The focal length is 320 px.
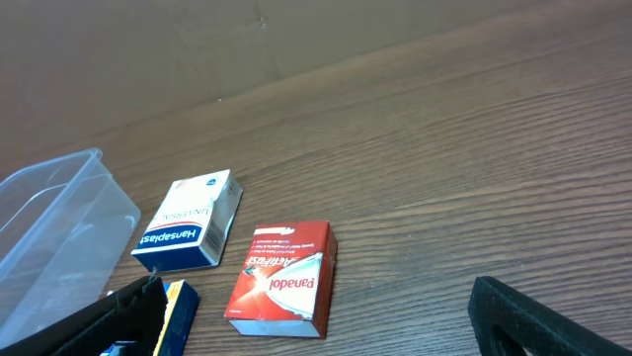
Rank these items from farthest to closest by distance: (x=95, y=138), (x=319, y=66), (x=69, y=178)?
1. (x=95, y=138)
2. (x=319, y=66)
3. (x=69, y=178)

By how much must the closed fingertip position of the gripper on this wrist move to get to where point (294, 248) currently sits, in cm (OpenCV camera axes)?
(-1.4, 2.2, 16.0)

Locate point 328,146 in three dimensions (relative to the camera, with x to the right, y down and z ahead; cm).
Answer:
(1.9, -3.8, 40.5)

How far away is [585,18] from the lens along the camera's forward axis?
0.449 metres

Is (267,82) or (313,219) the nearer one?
(313,219)

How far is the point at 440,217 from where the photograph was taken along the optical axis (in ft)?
0.919

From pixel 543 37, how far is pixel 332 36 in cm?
31.7

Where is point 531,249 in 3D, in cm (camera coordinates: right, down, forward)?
(16.2, 5.4, 23.6)

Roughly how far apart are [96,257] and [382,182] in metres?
0.310

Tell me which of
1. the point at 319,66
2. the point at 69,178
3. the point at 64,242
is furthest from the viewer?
the point at 319,66

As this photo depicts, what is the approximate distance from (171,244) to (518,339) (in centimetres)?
29.3

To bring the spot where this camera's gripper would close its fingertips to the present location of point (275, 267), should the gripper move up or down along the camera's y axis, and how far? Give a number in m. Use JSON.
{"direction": "down", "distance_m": 0.035}

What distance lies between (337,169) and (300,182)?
0.147 ft

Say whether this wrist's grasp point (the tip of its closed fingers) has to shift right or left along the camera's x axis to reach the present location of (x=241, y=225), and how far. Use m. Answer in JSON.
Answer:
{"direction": "left", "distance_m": 0.078}

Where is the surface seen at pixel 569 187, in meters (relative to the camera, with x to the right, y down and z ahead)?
(0.213, 0.009, 0.264)

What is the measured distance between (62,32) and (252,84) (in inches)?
13.32

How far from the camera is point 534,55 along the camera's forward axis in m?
0.418

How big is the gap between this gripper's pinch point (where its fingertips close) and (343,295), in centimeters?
17.2

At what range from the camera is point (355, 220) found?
30.7 cm

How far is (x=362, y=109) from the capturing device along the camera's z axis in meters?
0.446

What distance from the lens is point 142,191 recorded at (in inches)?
18.21

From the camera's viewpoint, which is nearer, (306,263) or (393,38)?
(306,263)

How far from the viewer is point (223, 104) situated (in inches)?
23.94

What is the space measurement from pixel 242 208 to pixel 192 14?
0.378m

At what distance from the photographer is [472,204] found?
11.02 inches

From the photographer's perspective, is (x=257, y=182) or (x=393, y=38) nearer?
(x=257, y=182)

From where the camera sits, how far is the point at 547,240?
0.778 feet
